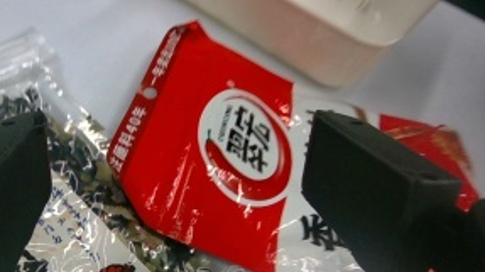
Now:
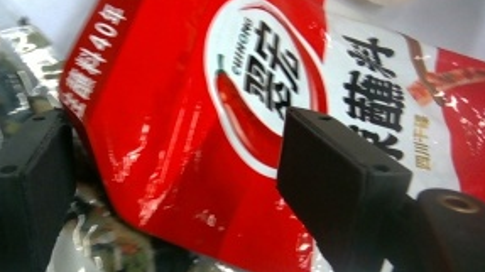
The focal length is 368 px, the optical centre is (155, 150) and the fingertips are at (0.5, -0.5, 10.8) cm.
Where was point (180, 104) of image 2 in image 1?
[182, 161]
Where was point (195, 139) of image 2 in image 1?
[191, 182]
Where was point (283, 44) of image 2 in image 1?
[256, 120]
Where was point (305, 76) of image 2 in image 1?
[274, 139]
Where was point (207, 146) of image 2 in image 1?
[199, 185]
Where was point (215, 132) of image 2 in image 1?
[204, 177]
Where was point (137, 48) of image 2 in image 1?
[154, 130]
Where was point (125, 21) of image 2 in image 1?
[146, 115]
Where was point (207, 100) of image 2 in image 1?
[199, 158]
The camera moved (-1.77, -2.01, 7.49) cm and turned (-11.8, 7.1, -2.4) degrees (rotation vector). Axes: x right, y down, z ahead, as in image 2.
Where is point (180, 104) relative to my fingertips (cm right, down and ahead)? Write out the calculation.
Match in image 1: (182, 161)
Lens distortion: small
Corrected for the turn = (182, 161) rotated by (11.8, -7.1, 2.4) degrees = (137, 85)
Disparity in x = 137 - 180 = -43 px
Pixels from centre = 137 - 155 = -18 px
Depth = (focal length · move right - pixels from centre · move ahead) / disparity = (368 · (-1.77) - (-18) · 7.49) / (-43) = (-651.36 - (-134.82)) / (-43) = -516.54 / (-43) = 12.0 cm
Right of the camera = (x - centre x) · depth / focal length = (180 - 155) · 12.0 / 368 = 0.8 cm
Down from the camera = (y - centre y) · depth / focal length = (104 - 150) · 12.0 / 368 = -1.5 cm
From the fingertips = (right, down, depth) - fingertips = (0.8, -1.5, 12.0) - (0.5, -0.5, 10.8) = (0.3, -1.0, 1.2) cm
Would closing now pinch that exact spot? maybe
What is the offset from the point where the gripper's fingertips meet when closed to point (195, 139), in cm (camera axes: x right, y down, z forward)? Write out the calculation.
Match in image 1: (191, 182)
Lens distortion: small
Corrected for the turn = (191, 182) rotated by (11.8, -7.1, 2.4) degrees = (145, 106)
Disparity in x = 145 - 195 = -50 px
Pixels from centre = 145 - 155 = -10 px
Depth = (focal length · move right - pixels from centre · move ahead) / disparity = (368 · (-1.77) - (-10) · 7.49) / (-50) = (-651.36 - (-74.9)) / (-50) = -576.46 / (-50) = 11.5 cm
Right of the camera = (x - centre x) · depth / focal length = (195 - 155) · 11.5 / 368 = 1.2 cm
Down from the camera = (y - centre y) · depth / focal length = (139 - 150) · 11.5 / 368 = -0.3 cm
From the fingertips = (right, down, depth) - fingertips = (1.2, -0.3, 11.5) - (0.5, -0.5, 10.8) = (0.7, 0.2, 0.7) cm
Would closing now pinch that exact spot? maybe
